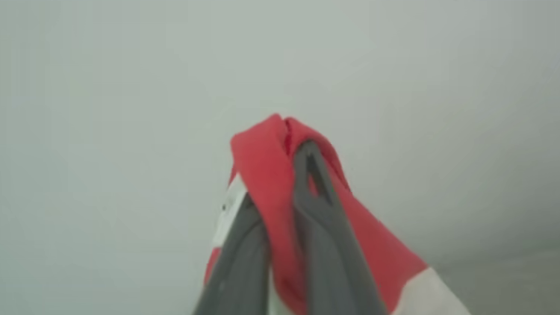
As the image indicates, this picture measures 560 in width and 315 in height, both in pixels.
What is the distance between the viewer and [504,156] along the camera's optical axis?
41.2cm

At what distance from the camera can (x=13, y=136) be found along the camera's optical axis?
0.448 metres

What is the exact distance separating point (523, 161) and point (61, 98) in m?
0.535

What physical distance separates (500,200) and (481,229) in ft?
0.155

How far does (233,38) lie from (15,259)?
44.0 cm

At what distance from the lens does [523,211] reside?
449mm

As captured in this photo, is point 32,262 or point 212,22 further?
point 32,262

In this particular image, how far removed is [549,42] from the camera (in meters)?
0.343

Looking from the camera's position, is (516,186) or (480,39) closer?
(480,39)

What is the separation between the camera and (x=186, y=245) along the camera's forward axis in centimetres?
51.6

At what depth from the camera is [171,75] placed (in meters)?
0.393

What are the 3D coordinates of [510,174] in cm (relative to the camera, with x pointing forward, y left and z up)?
(42.3, -26.7, -2.0)

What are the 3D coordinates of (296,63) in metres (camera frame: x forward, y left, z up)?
(0.376, -0.018, 0.099)

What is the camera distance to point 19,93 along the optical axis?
16.46 inches

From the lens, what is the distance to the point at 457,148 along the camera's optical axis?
0.411m

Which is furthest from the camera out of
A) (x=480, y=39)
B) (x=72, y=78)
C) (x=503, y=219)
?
(x=503, y=219)

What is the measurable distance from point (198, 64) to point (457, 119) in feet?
0.939
